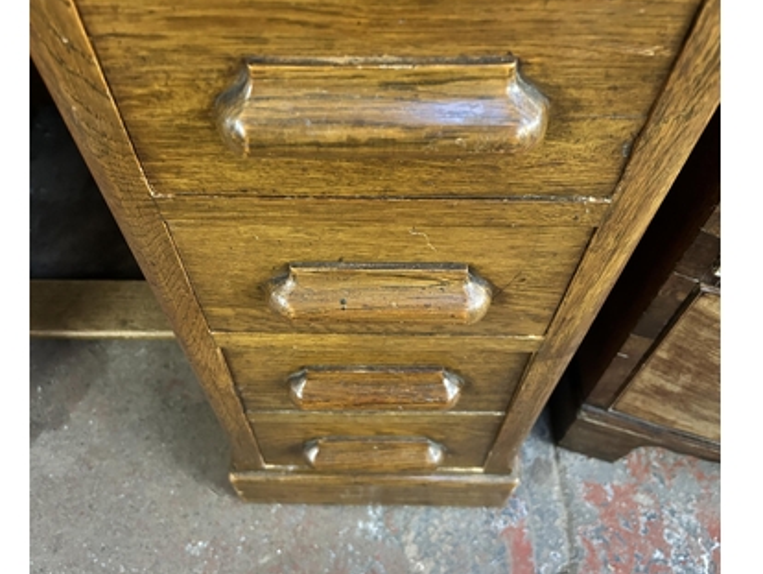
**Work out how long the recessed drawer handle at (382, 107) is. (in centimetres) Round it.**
18

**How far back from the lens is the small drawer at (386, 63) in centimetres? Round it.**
66

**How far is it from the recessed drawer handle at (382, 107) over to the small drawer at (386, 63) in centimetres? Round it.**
2

